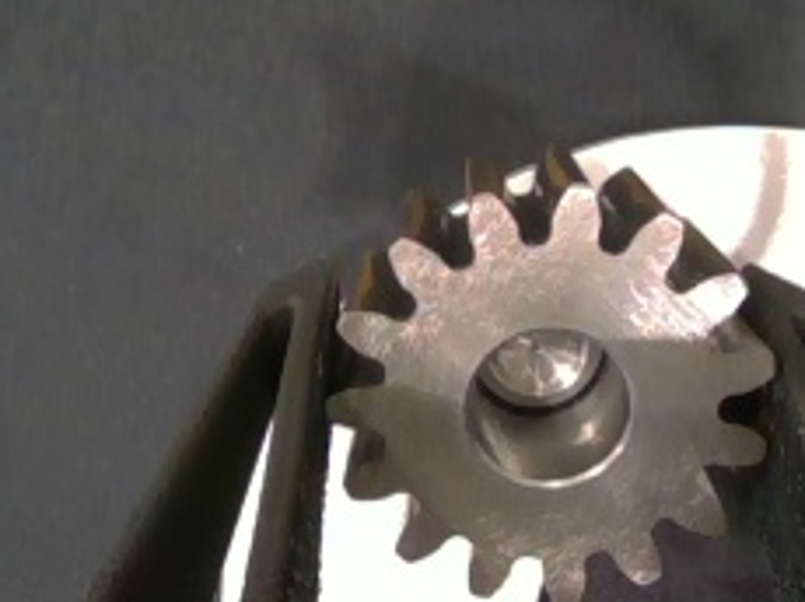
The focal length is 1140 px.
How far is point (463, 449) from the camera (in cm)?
11.1
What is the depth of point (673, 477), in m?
0.112
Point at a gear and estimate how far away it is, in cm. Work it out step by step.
Location: (544, 323)
Opposite edges: (528, 557), (579, 168)
Span in pixels = sqrt((579 - 528)^2 + (557 - 168)^2) = 392 px
True span ≈ 4.0 cm
Depth = focal length * true span / span in pixels = 1140 * 4.0 / 392 = 11.6 cm
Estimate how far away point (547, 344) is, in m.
0.120
